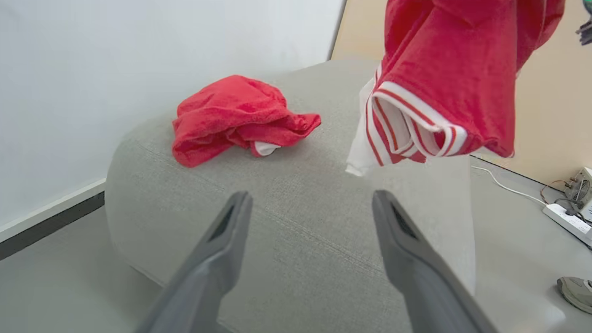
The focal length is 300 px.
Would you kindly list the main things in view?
Two red pieces of clothing or cloth, a large grey padded seat, a white power strip with cables, part of a shoe and two gripper fingers are in view.

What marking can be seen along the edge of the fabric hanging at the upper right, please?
Stripes along the trim

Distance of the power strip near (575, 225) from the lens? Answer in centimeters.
Around 109.7 centimetres.

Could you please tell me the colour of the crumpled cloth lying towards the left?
Red

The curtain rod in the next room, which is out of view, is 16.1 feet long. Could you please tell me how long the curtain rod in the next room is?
16.1 feet

